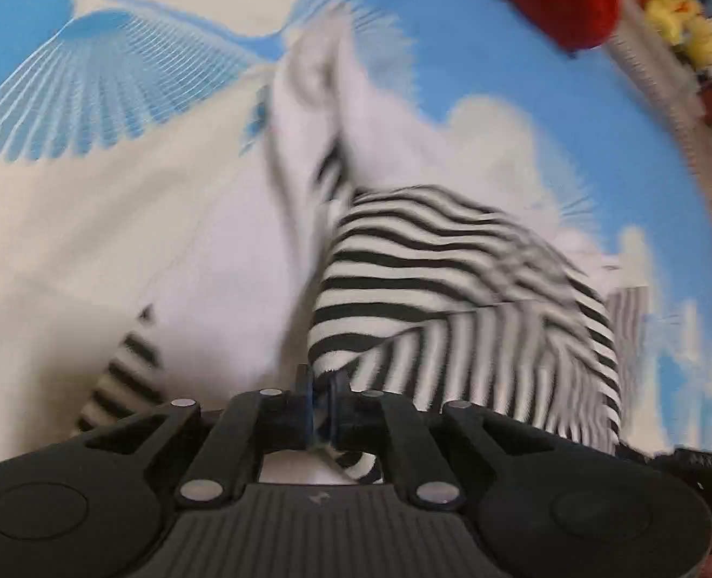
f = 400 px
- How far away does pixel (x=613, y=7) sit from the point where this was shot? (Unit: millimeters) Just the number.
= 432
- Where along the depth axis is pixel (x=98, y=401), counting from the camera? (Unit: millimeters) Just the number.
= 164
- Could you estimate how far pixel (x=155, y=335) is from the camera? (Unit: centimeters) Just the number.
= 18.6
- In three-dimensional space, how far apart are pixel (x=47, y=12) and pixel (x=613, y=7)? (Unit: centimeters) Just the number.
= 75.2
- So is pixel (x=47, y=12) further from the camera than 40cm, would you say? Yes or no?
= no
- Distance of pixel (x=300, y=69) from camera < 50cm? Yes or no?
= yes
